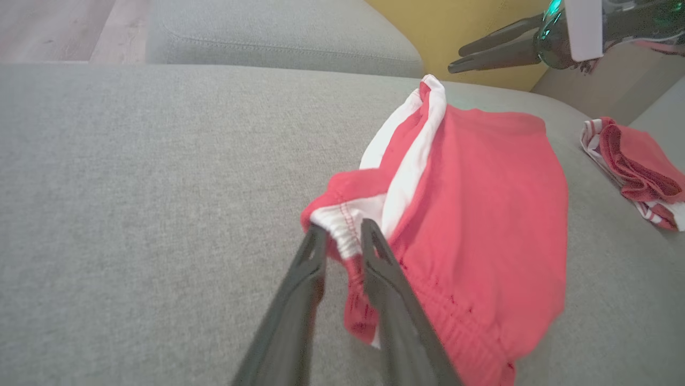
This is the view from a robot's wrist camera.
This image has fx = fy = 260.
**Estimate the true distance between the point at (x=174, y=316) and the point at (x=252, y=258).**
~44mm

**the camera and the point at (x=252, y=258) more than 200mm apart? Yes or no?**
No.

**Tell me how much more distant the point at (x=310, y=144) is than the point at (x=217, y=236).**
Close to 68mm.

